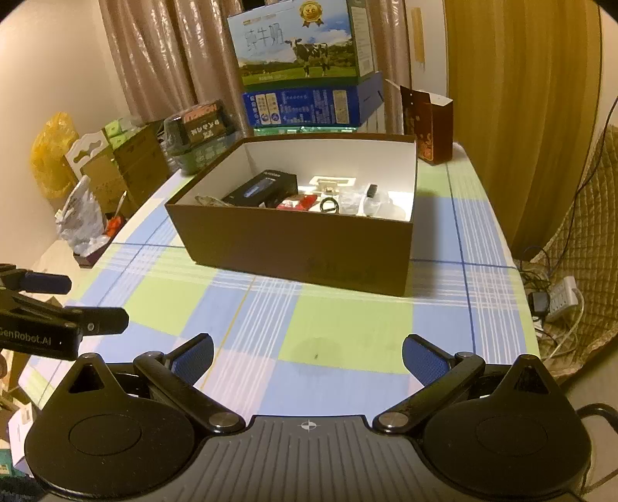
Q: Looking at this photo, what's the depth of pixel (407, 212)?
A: 47.5 cm
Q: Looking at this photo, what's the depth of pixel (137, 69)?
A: 137.4 cm
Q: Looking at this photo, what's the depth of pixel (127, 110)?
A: 158.0 cm
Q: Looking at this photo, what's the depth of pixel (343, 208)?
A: 47.4 cm
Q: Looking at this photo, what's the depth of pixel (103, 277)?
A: 48.9 cm
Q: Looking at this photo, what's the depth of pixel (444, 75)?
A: 56.6 cm
